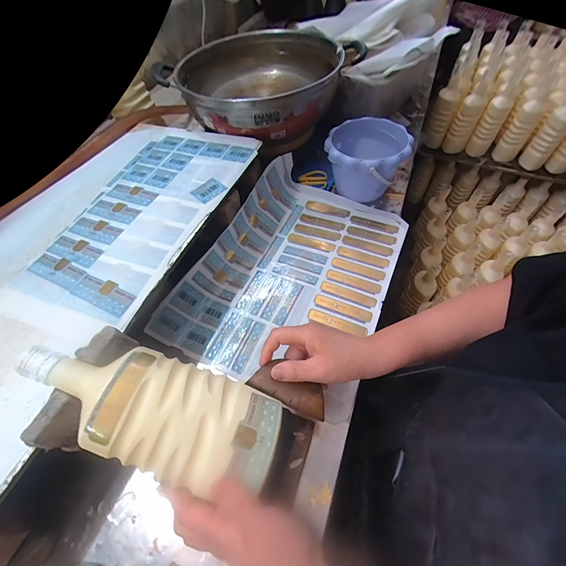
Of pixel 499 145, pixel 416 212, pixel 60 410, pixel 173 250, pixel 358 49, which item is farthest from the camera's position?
pixel 416 212

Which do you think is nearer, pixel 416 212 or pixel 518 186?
pixel 518 186

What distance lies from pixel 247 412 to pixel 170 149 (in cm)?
48.2

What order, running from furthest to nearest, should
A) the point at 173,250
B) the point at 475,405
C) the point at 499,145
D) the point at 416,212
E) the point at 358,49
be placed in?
1. the point at 416,212
2. the point at 499,145
3. the point at 358,49
4. the point at 173,250
5. the point at 475,405

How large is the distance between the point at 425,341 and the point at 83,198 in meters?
0.563

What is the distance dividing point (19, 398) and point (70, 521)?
17.1 centimetres

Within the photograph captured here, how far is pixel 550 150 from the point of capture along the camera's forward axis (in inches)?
37.79

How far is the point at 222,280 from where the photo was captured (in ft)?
1.662

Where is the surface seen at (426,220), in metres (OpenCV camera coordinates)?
(0.565, -0.247, 1.126)

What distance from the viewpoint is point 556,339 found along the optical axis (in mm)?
209

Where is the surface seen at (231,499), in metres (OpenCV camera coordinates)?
(-0.045, 0.186, 0.246)

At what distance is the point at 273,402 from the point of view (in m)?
0.302

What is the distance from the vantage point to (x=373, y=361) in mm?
315

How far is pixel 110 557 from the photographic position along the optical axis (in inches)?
12.79

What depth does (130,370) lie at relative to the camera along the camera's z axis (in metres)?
0.270

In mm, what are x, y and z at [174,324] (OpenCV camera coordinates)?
(-174, 67, 459)

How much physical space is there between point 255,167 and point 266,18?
111.4cm

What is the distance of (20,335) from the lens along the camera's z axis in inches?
13.79

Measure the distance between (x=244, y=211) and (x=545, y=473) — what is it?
0.481 metres

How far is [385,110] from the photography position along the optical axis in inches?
27.40

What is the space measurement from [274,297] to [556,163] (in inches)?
46.86

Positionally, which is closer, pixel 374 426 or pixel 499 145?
pixel 374 426

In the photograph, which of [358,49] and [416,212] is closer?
[358,49]
